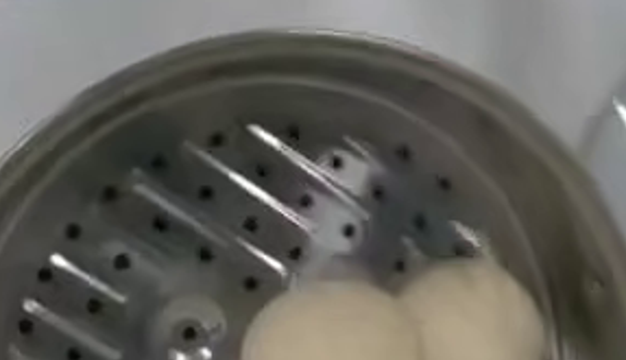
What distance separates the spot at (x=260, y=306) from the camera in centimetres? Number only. 32.9
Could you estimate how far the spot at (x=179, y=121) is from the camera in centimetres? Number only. 32.2
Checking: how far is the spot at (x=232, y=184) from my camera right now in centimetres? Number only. 32.8
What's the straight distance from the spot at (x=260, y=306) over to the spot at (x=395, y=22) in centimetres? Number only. 25.7
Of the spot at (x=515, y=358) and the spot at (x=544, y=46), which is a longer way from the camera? spot at (x=544, y=46)
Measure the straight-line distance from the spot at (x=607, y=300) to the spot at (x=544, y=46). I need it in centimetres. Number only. 27.2
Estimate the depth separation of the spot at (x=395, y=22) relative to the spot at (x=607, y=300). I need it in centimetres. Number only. 20.6
